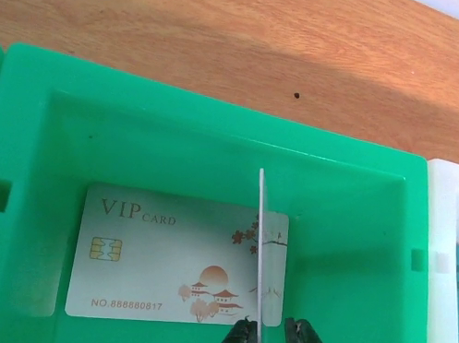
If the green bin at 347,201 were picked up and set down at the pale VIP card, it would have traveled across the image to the left.
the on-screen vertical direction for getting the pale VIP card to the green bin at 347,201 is up
